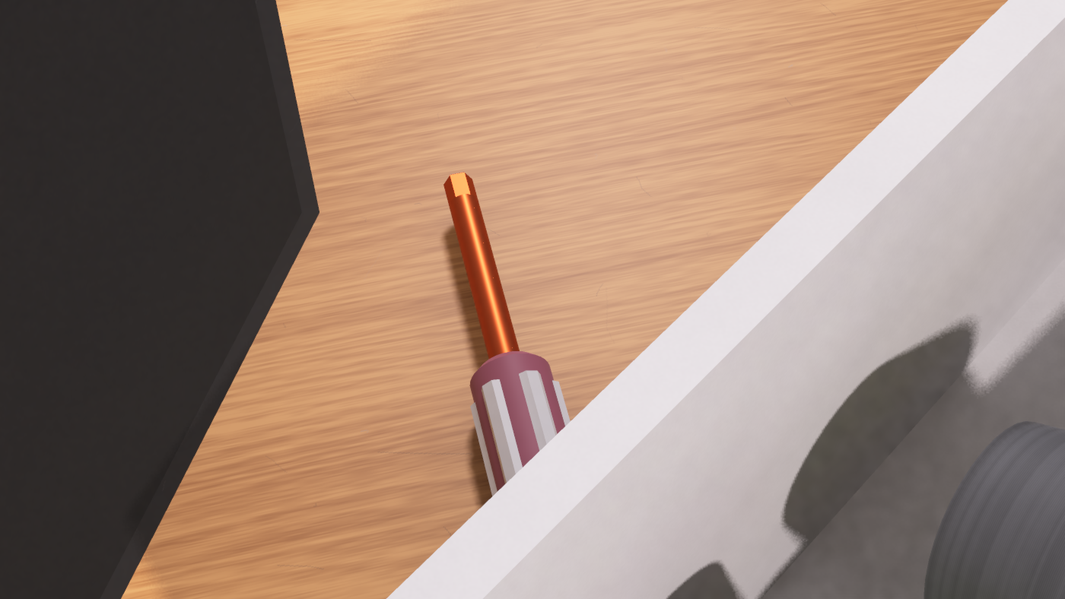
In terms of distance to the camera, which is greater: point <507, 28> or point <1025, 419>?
point <507, 28>
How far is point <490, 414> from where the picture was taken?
roughly 43.8 cm
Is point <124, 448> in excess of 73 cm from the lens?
no
